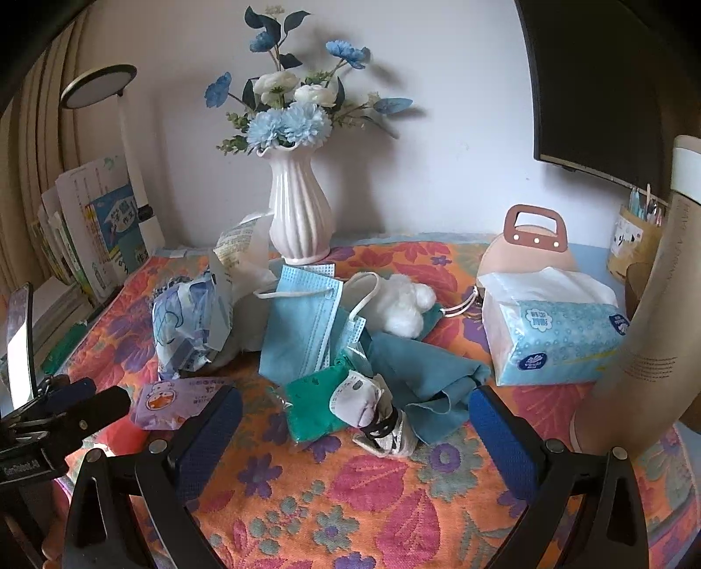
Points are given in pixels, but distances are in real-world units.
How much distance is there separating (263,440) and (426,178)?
0.426 metres

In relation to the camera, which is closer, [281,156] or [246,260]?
[246,260]

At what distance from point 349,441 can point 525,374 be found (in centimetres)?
13.0

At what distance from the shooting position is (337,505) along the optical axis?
12.3cm

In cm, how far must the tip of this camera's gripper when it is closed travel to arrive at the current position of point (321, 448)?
6.1

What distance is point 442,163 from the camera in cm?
37.7

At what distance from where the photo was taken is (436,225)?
0.442 m

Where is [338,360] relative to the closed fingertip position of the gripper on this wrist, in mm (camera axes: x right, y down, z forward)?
(-11, -4, 43)

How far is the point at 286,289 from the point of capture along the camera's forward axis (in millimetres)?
189

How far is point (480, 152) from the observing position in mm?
354

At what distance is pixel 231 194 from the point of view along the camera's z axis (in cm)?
44.0

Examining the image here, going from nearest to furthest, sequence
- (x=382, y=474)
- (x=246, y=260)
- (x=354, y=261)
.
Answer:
(x=382, y=474) → (x=246, y=260) → (x=354, y=261)

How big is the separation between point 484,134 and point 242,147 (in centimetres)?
37.2

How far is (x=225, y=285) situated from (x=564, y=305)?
24.7 centimetres

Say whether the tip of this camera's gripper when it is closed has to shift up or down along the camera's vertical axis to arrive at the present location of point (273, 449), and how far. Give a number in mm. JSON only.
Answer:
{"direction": "down", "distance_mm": 55}

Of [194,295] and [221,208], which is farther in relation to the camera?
[221,208]

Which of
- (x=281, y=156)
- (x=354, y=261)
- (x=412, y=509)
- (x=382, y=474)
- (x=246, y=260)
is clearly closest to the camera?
(x=412, y=509)

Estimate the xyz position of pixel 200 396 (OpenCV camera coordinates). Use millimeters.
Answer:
(-110, 63, 166)

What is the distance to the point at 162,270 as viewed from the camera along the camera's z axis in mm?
394

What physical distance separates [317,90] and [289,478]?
0.382 metres

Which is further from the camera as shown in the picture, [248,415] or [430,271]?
[430,271]

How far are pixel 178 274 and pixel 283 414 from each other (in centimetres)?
35.8

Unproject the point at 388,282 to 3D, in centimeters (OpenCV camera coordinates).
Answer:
(3.1, -2.3, 23.4)

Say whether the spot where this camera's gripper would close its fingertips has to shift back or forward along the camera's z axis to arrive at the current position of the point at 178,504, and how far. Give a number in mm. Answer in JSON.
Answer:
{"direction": "back", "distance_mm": 88}

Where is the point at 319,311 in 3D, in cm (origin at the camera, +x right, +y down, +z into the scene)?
(-2.4, 0.2, 18.3)

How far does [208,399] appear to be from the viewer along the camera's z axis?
164 millimetres

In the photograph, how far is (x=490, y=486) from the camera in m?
0.118
